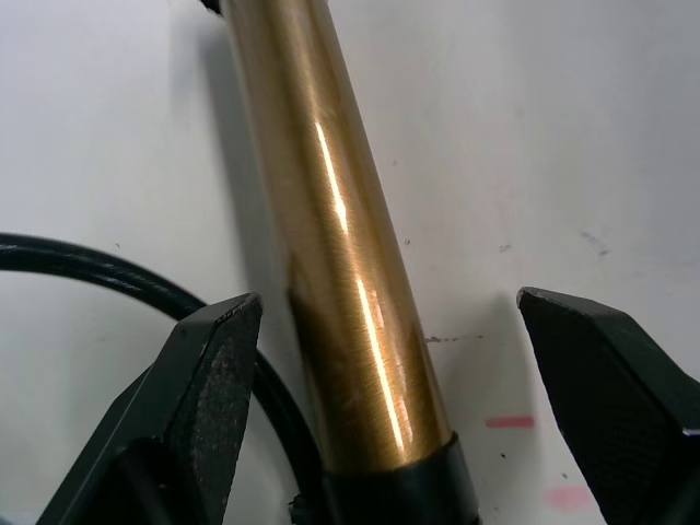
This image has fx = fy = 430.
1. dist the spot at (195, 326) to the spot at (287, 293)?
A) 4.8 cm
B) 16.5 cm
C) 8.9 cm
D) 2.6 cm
D
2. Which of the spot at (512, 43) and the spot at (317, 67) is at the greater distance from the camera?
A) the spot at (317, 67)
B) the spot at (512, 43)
B
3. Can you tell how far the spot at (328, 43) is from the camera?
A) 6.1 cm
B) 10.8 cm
B
